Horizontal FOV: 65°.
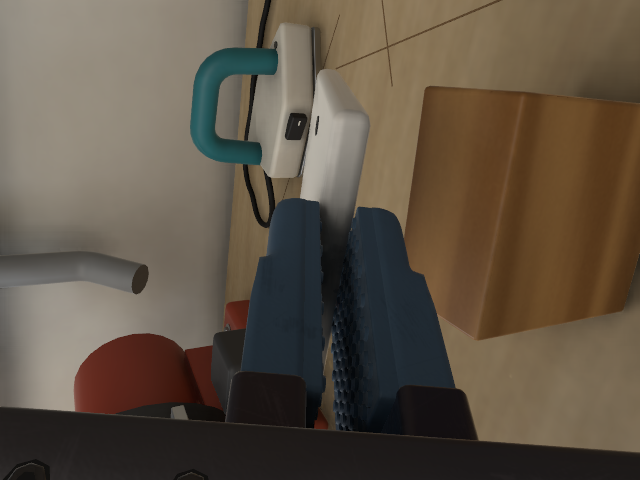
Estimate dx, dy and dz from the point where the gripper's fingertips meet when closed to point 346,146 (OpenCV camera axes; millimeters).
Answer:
(4, -26, -18)

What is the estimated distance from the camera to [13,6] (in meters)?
0.547

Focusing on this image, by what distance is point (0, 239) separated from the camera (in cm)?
64.3

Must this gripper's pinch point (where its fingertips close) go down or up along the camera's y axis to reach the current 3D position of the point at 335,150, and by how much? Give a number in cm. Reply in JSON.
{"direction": "up", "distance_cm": 2.6}

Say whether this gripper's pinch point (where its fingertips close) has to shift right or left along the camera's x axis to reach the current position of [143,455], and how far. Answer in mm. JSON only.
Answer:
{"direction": "left", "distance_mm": 23}

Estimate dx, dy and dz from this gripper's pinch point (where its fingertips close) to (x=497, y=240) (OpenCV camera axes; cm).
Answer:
(6.0, -0.5, 4.4)

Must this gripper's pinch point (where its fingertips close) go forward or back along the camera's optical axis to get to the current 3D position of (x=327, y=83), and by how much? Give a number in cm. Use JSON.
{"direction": "forward", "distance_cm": 2.1}

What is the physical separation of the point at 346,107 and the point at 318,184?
0.073ft

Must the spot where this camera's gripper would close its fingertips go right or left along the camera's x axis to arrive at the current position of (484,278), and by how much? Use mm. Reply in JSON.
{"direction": "right", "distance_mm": 57}

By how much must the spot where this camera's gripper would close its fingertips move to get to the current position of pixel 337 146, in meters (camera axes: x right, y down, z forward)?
(0.002, -0.027, -0.018)

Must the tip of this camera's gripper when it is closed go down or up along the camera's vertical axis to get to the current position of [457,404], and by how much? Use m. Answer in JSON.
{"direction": "down", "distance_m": 0.020}

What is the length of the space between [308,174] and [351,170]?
0.056 metres

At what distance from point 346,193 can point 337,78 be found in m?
0.060

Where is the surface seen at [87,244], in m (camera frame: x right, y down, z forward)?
(-0.322, 0.006, 0.695)

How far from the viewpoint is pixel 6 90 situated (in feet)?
1.894

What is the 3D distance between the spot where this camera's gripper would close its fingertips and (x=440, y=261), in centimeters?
8.3

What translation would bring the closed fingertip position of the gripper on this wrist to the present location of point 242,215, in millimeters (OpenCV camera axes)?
(-110, -40, 570)

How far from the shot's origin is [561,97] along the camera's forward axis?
0.552 feet

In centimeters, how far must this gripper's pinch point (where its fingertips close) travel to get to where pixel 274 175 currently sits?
37.2

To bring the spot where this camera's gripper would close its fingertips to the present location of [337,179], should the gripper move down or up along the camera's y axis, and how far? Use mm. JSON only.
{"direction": "up", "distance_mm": 19}
